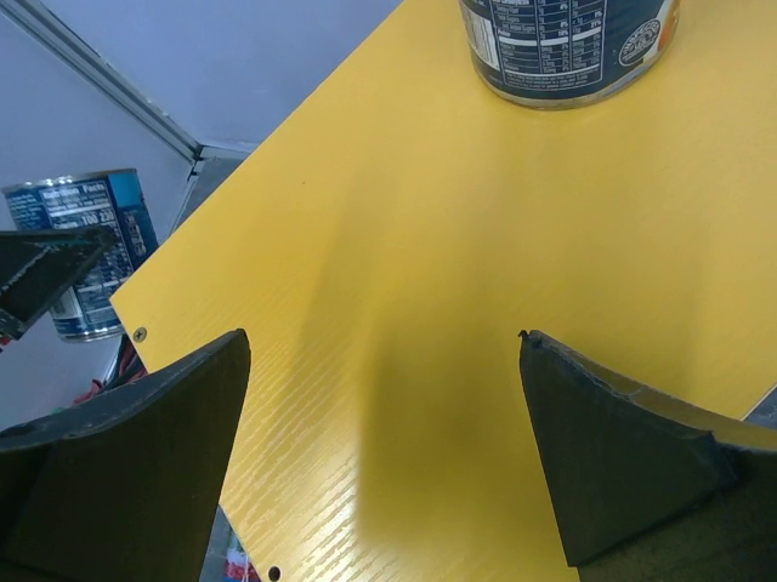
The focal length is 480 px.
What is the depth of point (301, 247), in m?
0.220
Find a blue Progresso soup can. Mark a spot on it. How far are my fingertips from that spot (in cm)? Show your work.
Where the fingertips would meet: at (382, 346), depth ≈ 14.9 cm
Blue Progresso soup can: at (546, 53), depth ≈ 17.1 cm
Ahead = object depth - fingertip depth = 17.1 - 14.9 = 2.2 cm
Right of the fingertips ≈ 6.0 cm
Down from the fingertips ≈ -10.4 cm
Total distance = sqrt(ahead^2 + right^2 + down^2) = sqrt(2.2^2 + 6.0^2 + (-10.4)^2) = 12.2 cm
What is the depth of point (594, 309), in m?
0.166
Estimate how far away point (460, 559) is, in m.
0.153
